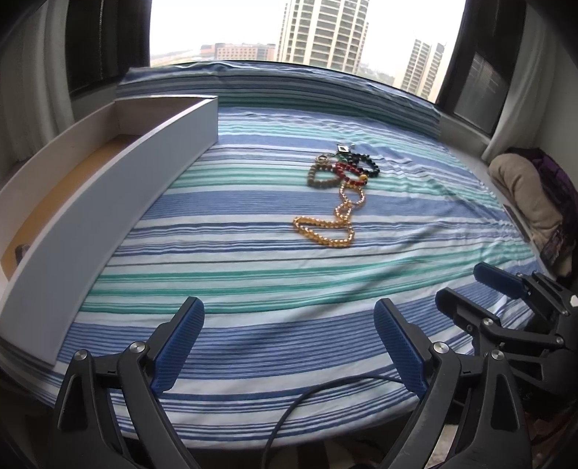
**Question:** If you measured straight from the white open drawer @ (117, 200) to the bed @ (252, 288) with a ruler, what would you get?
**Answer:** 192 mm

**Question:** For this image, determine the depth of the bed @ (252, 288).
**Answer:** 230 mm

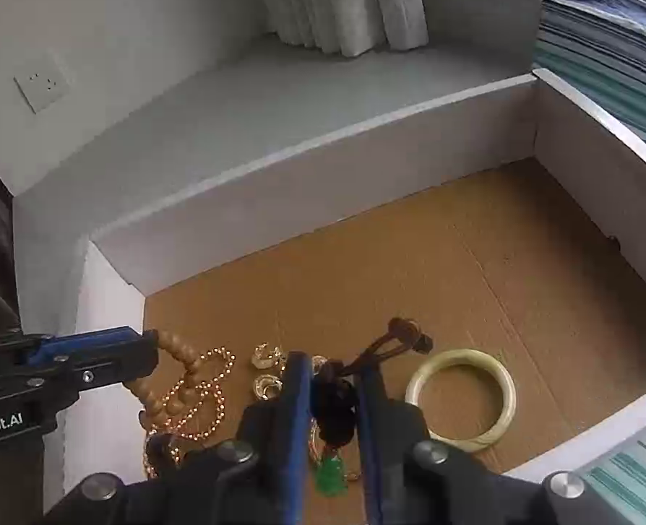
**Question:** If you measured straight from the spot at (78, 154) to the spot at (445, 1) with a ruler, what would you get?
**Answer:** 713 mm

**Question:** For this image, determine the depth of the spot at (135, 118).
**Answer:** 770 mm

